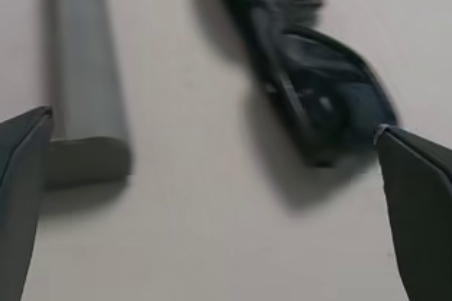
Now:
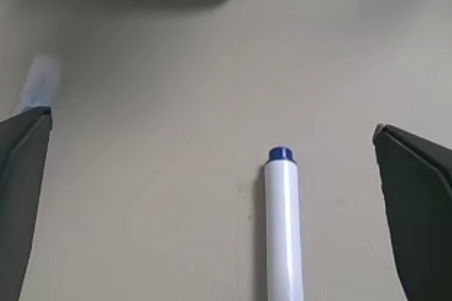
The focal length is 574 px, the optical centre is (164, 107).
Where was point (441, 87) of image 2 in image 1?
[350, 244]
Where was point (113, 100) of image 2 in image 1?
out of view
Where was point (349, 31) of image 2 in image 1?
[249, 200]
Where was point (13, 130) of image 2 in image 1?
on the gripper
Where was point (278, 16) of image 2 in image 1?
[176, 199]
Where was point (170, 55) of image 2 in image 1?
[73, 274]
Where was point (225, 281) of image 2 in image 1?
out of view
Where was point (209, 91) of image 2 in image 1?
out of view
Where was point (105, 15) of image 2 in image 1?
out of view
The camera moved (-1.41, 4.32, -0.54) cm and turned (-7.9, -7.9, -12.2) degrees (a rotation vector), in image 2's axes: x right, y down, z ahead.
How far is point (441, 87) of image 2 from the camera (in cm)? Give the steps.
Match in image 1: (350, 244)
Lens distortion: small
With the camera's turn undone = (350, 244) rotated by (7.9, 7.9, 12.2) degrees = (408, 213)
Parallax in y = 213 - 87 = 126 px
Pixels from centre = 213 - 107 = 106 px
Depth = (focal length * move down - pixels from centre * move ahead) / parallax = (574 * 4.32 - 106 * (-0.54)) / 126 = (2479.68 - (-57.24)) / 126 = 2536.92 / 126 = 20.1 cm
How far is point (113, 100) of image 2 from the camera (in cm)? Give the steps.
Match in image 1: out of view, so can't triangulate
Estimated depth ~ 19.5 cm
